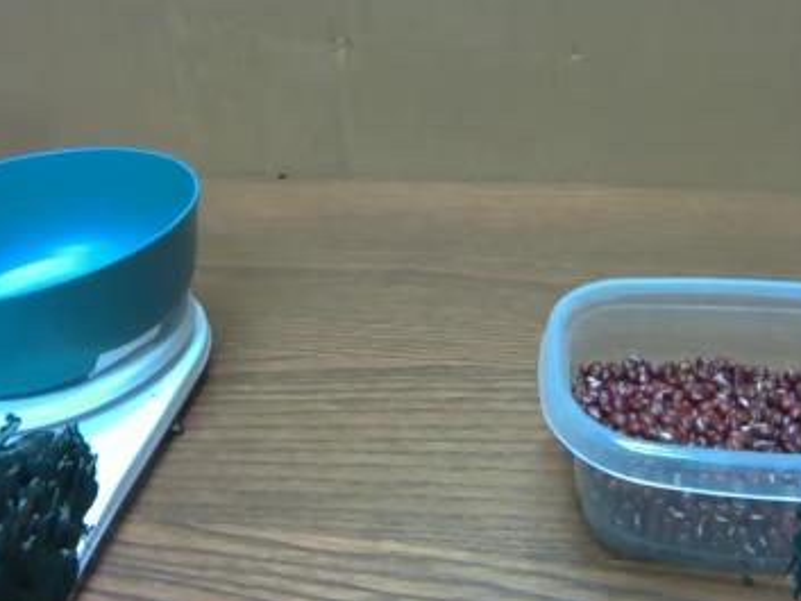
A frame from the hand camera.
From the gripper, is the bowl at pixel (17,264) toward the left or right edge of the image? left
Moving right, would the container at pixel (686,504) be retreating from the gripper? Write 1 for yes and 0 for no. 1
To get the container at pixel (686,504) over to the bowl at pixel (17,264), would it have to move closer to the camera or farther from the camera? farther
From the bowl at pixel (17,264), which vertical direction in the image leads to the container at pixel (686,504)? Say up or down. down
